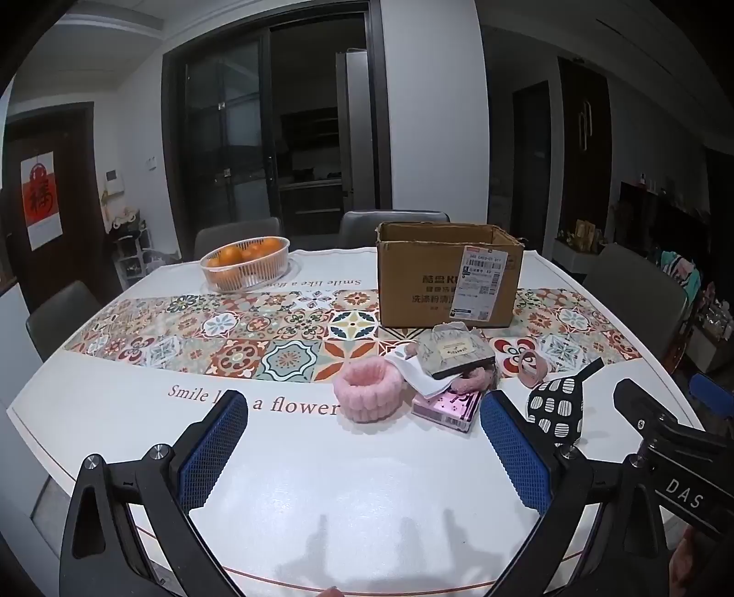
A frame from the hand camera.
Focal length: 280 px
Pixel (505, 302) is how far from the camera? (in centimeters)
About 43.7 centimeters.
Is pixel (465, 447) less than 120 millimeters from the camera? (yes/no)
No.
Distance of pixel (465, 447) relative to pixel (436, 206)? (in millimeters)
That's roughly 1540 millimeters.
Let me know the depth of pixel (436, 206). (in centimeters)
156.1 centimeters from the camera.
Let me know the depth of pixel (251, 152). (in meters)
Close to 1.550 meters.
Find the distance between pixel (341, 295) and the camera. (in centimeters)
Pixel (341, 295) sits about 60.5 centimeters away.
